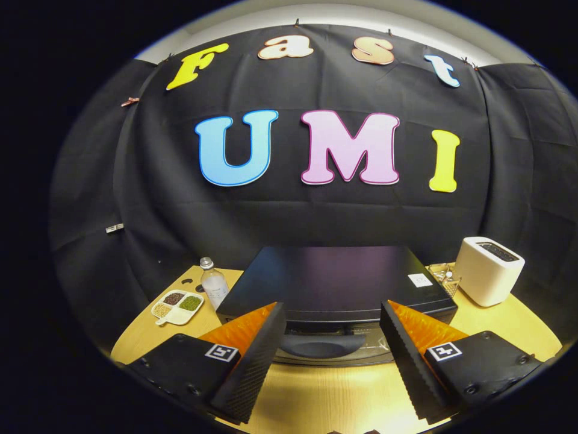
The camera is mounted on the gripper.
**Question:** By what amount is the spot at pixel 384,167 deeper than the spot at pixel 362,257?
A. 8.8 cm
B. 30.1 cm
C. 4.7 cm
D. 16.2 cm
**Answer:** B.

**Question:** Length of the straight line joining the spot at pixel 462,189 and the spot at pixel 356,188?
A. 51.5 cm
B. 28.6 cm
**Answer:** A.

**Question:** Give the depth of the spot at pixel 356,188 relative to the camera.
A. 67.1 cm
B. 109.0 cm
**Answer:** A.

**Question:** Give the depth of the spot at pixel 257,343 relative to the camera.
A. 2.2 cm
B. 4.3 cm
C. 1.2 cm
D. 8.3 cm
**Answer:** D.

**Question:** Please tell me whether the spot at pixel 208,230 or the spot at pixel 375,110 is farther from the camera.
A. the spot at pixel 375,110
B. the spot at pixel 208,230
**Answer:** B.

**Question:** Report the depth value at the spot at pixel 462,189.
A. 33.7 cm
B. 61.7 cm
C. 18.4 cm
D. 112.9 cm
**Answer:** B.

